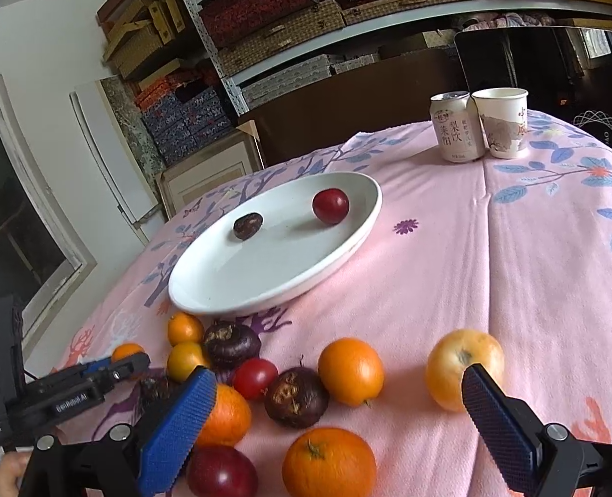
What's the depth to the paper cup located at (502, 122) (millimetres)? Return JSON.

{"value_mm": 288}

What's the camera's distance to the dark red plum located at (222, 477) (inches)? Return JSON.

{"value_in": 4.7}

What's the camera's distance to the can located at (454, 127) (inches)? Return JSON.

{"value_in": 13.1}

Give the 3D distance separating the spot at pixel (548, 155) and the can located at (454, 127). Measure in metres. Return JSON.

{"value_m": 0.124}

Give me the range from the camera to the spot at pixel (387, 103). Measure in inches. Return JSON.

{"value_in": 40.5}

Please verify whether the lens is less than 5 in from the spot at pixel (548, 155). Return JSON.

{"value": false}

